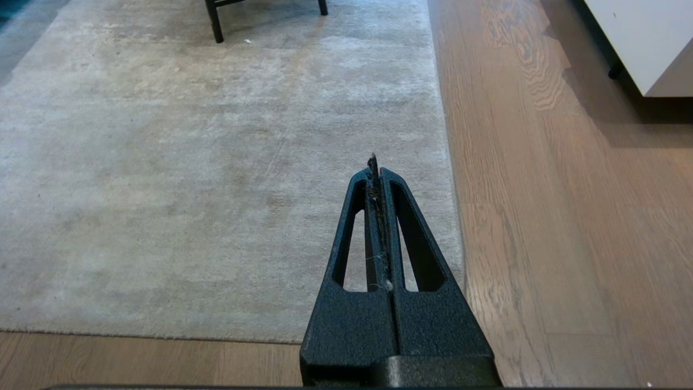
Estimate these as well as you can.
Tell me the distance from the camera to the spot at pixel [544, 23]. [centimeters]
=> about 129.1 cm
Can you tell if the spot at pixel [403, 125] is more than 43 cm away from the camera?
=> yes
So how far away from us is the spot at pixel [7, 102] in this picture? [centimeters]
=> about 113.3 cm
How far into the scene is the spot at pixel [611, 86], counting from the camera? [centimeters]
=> about 109.1 cm
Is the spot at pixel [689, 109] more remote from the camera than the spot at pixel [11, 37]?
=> no
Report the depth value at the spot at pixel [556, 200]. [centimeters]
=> about 86.6 cm
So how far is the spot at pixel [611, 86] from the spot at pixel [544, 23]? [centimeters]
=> about 36.2 cm
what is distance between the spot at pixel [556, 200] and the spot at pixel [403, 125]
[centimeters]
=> about 42.9 cm
